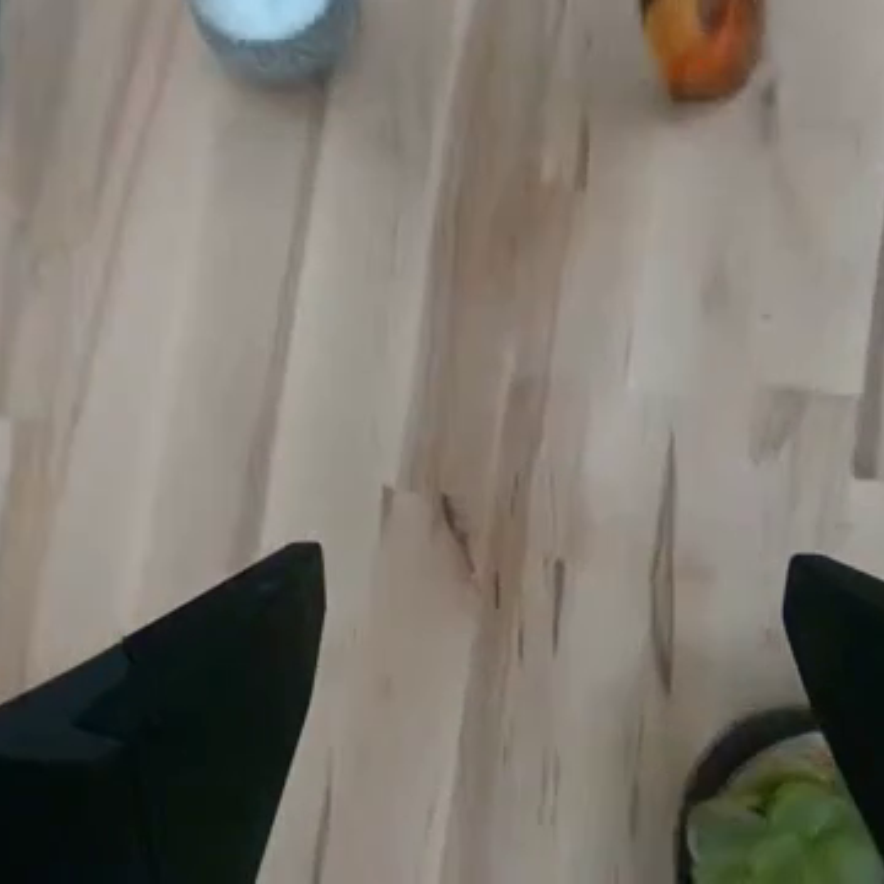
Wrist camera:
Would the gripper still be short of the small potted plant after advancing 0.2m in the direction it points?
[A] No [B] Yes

[A]

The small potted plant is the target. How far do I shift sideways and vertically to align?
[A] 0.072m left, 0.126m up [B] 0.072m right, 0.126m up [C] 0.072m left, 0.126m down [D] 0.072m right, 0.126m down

[D]

